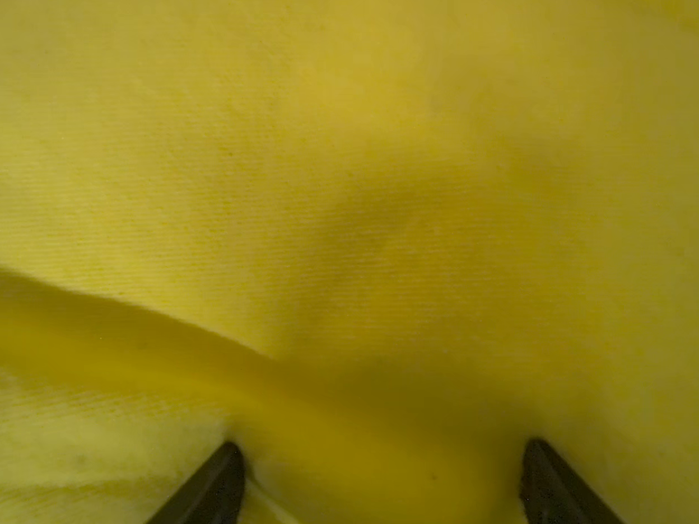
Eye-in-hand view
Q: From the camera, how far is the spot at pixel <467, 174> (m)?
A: 0.094 m
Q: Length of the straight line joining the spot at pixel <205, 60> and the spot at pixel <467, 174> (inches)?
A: 2.7 in
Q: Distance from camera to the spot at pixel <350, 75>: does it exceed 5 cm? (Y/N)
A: Y
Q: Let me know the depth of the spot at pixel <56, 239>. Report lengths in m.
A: 0.092 m
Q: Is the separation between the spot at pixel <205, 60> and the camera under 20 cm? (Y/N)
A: Y
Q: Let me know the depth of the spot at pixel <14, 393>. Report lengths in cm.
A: 9.2 cm
